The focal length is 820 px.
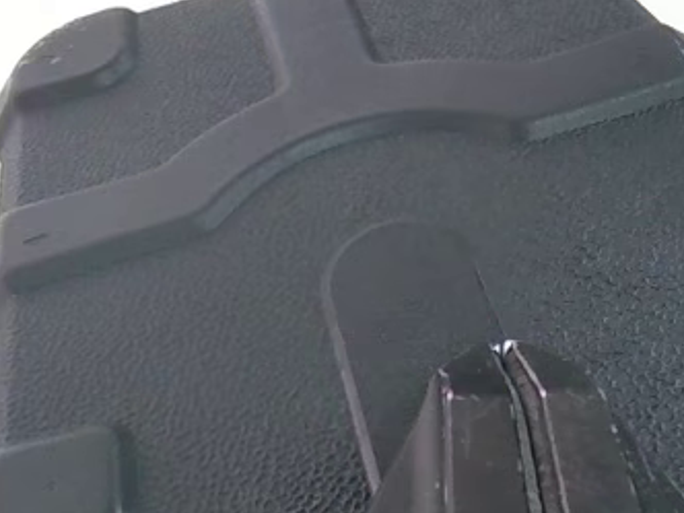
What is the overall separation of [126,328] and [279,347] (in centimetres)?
2.7

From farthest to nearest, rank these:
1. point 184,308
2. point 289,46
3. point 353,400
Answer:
1. point 289,46
2. point 184,308
3. point 353,400

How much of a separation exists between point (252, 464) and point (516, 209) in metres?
0.06

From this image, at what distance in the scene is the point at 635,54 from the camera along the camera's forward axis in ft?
0.49

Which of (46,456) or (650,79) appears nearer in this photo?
(46,456)

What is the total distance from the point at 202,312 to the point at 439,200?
41 millimetres

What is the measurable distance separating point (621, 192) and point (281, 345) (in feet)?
0.19

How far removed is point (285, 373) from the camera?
0.382 feet

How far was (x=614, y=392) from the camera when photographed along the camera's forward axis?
10.3 cm

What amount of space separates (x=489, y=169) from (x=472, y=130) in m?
0.01

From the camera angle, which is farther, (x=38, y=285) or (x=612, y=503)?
(x=38, y=285)

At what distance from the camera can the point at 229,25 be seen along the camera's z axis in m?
0.20

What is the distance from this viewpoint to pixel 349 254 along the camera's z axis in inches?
5.05

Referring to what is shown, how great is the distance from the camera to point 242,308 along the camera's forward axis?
0.418 feet

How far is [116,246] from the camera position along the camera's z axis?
0.14 m

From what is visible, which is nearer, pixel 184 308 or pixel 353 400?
pixel 353 400

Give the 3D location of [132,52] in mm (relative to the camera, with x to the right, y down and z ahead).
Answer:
(-46, -45, 195)

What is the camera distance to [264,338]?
122 millimetres

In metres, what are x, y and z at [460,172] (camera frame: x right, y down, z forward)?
(0.020, -0.014, 0.138)

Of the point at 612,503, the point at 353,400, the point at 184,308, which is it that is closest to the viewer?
the point at 612,503

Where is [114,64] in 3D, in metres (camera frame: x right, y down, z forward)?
(-0.049, -0.041, 0.190)

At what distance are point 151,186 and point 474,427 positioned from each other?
9.3cm

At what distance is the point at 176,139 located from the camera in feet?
0.54
